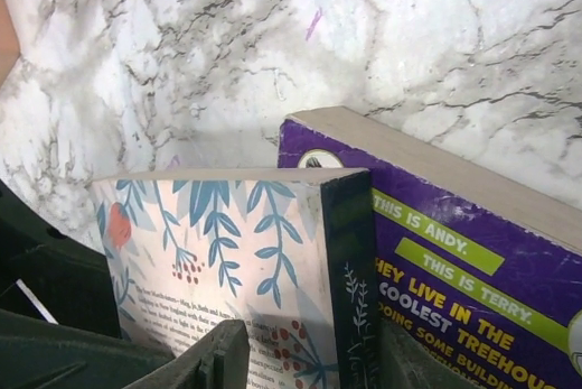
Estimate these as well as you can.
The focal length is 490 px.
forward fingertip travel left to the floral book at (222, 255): 2 centimeters
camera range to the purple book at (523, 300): 12 centimeters
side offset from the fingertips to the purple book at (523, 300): right by 5 centimeters
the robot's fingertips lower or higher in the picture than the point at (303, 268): lower
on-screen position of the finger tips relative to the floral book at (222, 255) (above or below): below
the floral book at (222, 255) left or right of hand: left
